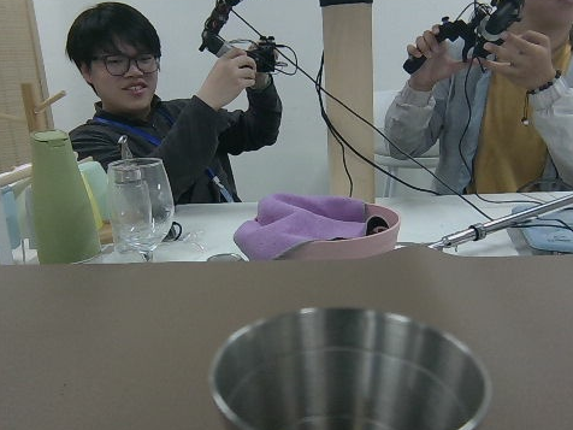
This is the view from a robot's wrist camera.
* **the spot at (315, 392) observed depth:** 22.5 centimeters.
* **d_depth(the spot at (264, 266), the spot at (563, 412)):** 24.9 centimeters.
* **the spot at (324, 88) camera depth:** 110.9 centimeters.
* **camera-to-spot at (423, 389) distance:** 21.6 centimeters.
